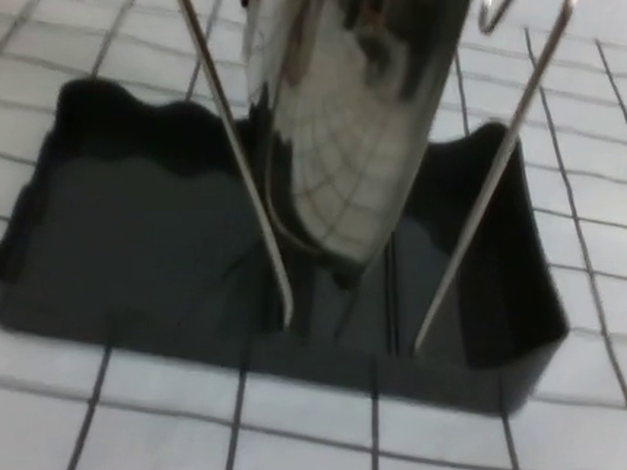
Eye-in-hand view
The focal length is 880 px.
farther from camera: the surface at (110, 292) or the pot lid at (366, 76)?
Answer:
The surface at (110, 292) is more distant.
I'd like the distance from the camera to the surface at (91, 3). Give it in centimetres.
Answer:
That's 49.8cm.
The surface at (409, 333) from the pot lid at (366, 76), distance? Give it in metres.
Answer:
0.140m
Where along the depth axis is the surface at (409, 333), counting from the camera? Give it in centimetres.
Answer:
Looks like 33.8cm.
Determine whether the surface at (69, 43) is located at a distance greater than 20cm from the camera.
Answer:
Yes
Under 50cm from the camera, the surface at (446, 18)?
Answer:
Yes
